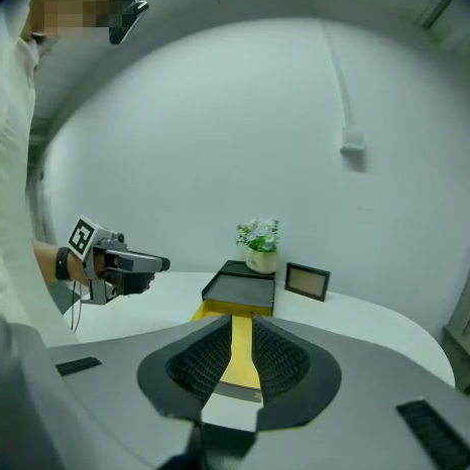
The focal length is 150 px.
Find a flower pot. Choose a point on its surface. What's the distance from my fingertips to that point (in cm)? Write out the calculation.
Where the fingertips would meet: at (235, 314), depth ≈ 10.7 cm
Flower pot: at (262, 262), depth ≈ 51.2 cm
Ahead = object depth − fingertip depth = 51.2 − 10.7 = 40.5 cm
Right of the fingertips ≈ 6.9 cm
Down from the fingertips ≈ 1.7 cm
Total distance = √(ahead² + right² + down²) = √(40.5² + 6.9² + 1.7²) = 41.1 cm
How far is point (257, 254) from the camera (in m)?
0.516
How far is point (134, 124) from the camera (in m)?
0.629
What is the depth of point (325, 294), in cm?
46.9
